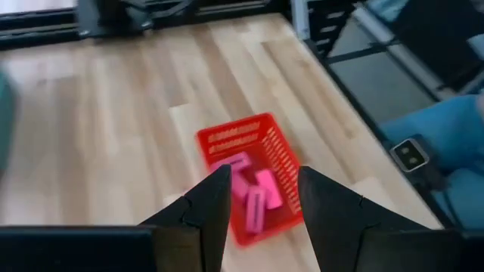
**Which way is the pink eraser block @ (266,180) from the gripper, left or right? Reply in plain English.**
Relative to the gripper, the pink eraser block @ (266,180) is on the right.

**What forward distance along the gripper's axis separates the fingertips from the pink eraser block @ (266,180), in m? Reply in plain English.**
In the gripper's forward direction, the gap from the tips to the pink eraser block @ (266,180) measures 0.207 m.

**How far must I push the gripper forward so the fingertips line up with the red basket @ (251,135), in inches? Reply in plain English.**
The approach depth from the fingertips to the red basket @ (251,135) is about 9.9 in.

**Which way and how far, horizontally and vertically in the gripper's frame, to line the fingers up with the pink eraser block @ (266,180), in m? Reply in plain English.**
The alignment correction needed for the pink eraser block @ (266,180) in the end effector's frame is 0.021 m right and 0.118 m down.

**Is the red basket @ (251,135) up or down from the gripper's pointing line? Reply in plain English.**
In the tool frame, the vertical direction toward the red basket @ (251,135) is down.

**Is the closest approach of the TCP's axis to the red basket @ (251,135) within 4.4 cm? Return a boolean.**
False

